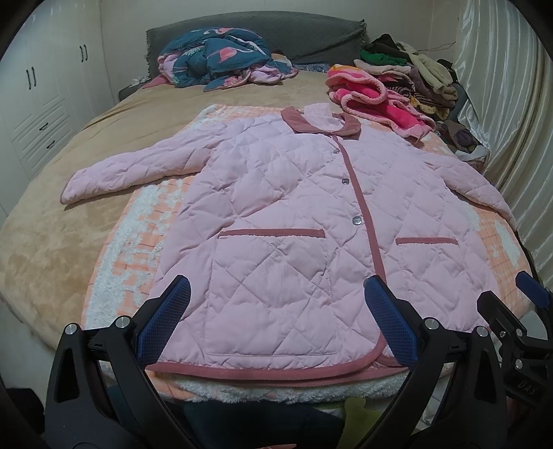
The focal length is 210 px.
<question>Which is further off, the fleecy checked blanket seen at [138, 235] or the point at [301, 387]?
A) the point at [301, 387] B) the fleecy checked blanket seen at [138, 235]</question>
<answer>B)</answer>
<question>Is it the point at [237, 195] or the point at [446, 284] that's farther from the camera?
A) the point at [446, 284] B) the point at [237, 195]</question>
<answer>B)</answer>
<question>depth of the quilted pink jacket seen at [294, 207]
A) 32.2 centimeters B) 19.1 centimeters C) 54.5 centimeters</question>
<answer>A)</answer>
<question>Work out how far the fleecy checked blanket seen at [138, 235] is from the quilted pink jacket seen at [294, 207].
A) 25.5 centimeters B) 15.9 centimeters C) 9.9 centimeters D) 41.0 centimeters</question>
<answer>A)</answer>
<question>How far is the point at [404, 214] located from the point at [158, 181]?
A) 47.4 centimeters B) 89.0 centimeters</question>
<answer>A)</answer>
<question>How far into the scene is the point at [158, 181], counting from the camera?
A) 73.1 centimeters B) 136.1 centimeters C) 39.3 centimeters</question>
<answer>C)</answer>
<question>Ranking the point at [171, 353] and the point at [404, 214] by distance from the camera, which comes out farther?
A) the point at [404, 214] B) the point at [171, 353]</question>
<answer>A)</answer>
